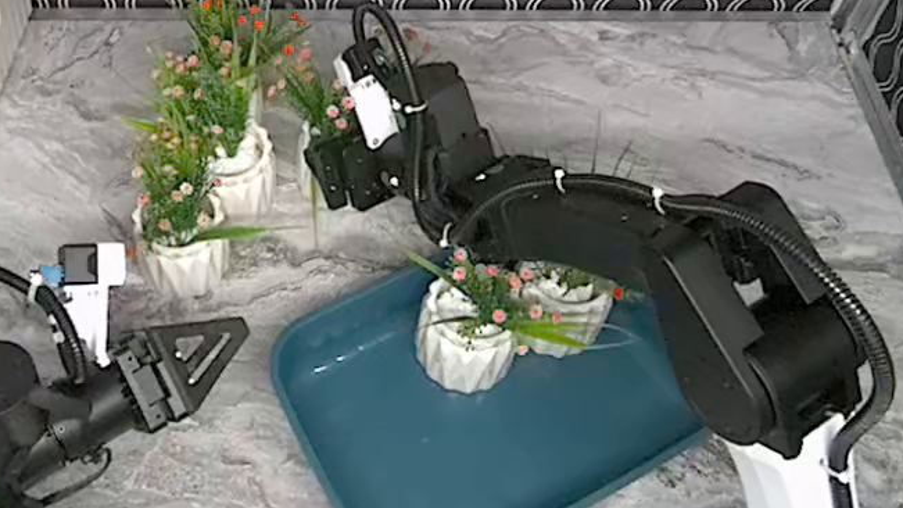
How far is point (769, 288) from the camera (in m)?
0.624
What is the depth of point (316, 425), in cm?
91.9
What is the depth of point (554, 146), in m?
1.114
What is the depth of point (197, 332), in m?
0.754
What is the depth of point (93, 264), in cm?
76.3
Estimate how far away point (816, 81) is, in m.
1.170
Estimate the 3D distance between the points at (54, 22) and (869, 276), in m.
0.913
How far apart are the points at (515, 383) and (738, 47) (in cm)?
52.4
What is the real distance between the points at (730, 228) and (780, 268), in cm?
4.1
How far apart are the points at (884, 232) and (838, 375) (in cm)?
53.7
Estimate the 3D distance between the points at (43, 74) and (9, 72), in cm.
3.8
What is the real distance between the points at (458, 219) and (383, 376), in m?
0.222
